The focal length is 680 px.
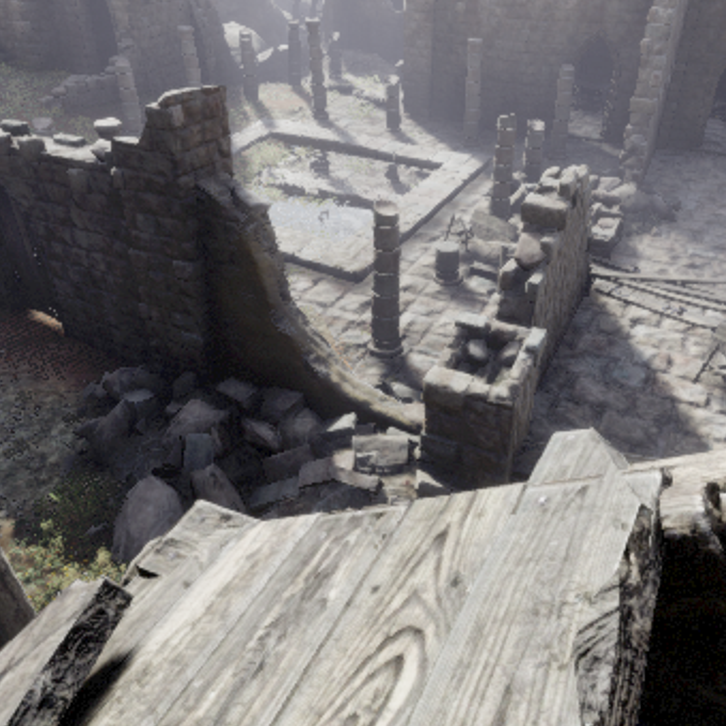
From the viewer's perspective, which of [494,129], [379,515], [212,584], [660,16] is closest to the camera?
[379,515]

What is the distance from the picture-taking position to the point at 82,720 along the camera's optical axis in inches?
93.0

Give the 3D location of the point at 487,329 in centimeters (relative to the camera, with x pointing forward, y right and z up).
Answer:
(1027, 191, 54)

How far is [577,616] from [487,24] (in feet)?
92.4

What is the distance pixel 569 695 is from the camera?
132 cm

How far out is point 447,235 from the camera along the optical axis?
18.2 meters

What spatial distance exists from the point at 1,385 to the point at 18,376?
13.9 inches

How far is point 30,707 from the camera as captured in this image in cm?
220

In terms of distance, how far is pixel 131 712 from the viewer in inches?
88.7

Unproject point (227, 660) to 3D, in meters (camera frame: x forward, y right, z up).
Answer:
(2.21, -0.40, -0.87)

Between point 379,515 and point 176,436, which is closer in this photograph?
point 379,515

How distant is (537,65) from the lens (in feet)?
83.6

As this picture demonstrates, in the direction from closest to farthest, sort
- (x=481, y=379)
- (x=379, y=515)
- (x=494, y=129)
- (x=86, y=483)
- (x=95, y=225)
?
1. (x=379, y=515)
2. (x=481, y=379)
3. (x=86, y=483)
4. (x=95, y=225)
5. (x=494, y=129)

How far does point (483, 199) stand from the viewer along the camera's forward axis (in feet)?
69.6

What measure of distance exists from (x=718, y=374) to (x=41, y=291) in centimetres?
1425

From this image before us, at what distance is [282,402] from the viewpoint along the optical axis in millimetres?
11834

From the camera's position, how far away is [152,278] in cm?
1189

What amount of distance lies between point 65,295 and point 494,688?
1418 centimetres

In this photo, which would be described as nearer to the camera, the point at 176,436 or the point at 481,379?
the point at 481,379

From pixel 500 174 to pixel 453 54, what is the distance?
1141cm

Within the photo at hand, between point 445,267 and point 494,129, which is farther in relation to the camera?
point 494,129

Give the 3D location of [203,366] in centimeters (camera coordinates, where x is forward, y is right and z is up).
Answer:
(1249, -279, 1)

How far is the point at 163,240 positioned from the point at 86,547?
469 cm
